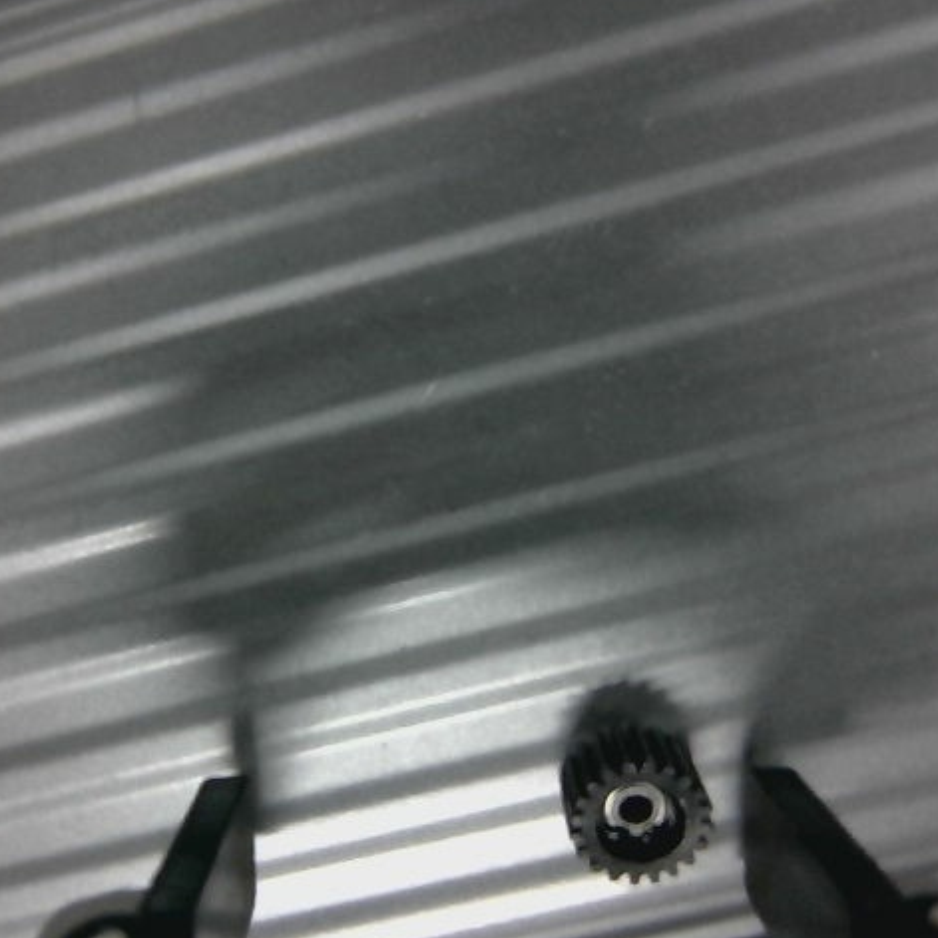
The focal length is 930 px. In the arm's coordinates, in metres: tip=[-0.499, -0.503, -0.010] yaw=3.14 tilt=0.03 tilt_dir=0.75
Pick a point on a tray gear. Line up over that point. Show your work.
Tray gear: pixel (638, 807)
Where the gripper would land: (494, 805)
Gap right in the image ≈ 0.021 m
Gap up in the image ≈ 0.008 m
Image right, in the arm's axes = (cos(yaw), sin(yaw)) = (cos(3.14), sin(3.14)) = (-1.000, 0.002)
Image up, in the arm's axes = (-sin(yaw), cos(yaw)) = (-0.002, -1.000)
Move = gap right * image right + gap up * image up = 0.021 * (-1.000, 0.002) + 0.008 * (-0.002, -1.000) = (-0.021, -0.008) m
Target = tip + move = (-0.499, -0.503) + (-0.021, -0.008) = (-0.520, -0.511) m
Distance to move = sqrt((-0.021)^2 + (-0.008)^2) = 0.022 m
Lined up before the move (within 0.02 m)? 0.022 >= 0.02, so no
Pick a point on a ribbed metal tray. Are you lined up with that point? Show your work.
Ribbed metal tray: pixel (385, 295)
Where the gripper would land: (494, 805)
Gap right in the image ≈ -0.015 m
Gap up in the image ≈ 0.086 m
Image right, in the arm's axes = (cos(yaw), sin(yaw)) = (cos(3.14), sin(3.14)) = (-1.000, 0.002)
Image up, in the arm's axes = (-sin(yaw), cos(yaw)) = (-0.002, -1.000)
Move = gap right * image right + gap up * image up = -0.015 * (-1.000, 0.002) + 0.086 * (-0.002, -1.000) = (0.015, -0.086) m
Target = tip + move = (-0.499, -0.503) + (0.015, -0.086) = (-0.484, -0.589) m
Distance to move = sqrt(0.015^2 + (-0.086)^2) = 0.087 m
Lined up (within 0.02 m)? 0.087 >= 0.02, so no
